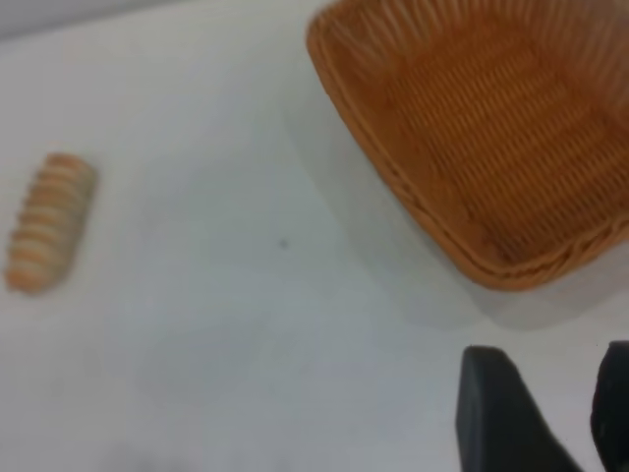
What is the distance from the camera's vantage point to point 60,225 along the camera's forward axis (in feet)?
1.78

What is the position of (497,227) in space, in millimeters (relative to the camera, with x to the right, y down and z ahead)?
(137, -10, 437)

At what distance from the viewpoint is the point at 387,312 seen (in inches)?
17.67

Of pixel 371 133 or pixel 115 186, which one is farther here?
pixel 115 186

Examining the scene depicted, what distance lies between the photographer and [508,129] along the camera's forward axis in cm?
47.3

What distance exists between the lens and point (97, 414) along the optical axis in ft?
1.61

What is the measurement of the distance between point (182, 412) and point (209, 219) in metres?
0.17

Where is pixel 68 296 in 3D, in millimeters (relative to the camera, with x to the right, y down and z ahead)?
(-222, 51, 555)

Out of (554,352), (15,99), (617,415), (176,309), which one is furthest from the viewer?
(15,99)

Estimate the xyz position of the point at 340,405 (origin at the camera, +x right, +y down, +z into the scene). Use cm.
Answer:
(2.2, 11.8, 42.9)

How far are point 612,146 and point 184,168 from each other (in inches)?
14.53

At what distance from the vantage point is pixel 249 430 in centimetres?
44.4

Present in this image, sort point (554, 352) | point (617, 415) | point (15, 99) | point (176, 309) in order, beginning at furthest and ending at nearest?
1. point (15, 99)
2. point (176, 309)
3. point (554, 352)
4. point (617, 415)

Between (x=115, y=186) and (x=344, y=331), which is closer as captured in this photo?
(x=344, y=331)

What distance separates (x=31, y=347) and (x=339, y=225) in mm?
298

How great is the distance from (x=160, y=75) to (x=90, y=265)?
227 mm

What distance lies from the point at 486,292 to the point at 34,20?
0.62 metres

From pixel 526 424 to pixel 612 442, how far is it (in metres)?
0.04

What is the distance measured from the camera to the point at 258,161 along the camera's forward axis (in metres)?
0.55

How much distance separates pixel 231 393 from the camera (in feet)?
1.51

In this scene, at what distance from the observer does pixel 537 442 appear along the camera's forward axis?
9.0 cm

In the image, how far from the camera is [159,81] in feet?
2.13

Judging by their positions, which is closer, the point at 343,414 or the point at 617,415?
the point at 617,415
